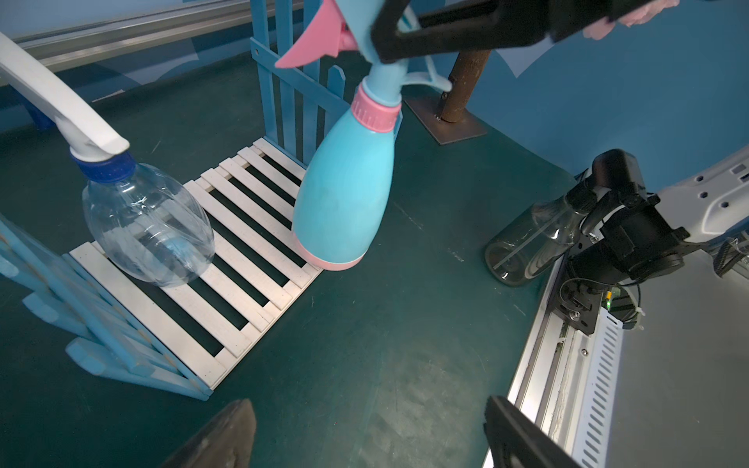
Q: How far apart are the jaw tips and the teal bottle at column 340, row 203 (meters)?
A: 0.134 m
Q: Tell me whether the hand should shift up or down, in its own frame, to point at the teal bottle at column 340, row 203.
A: up
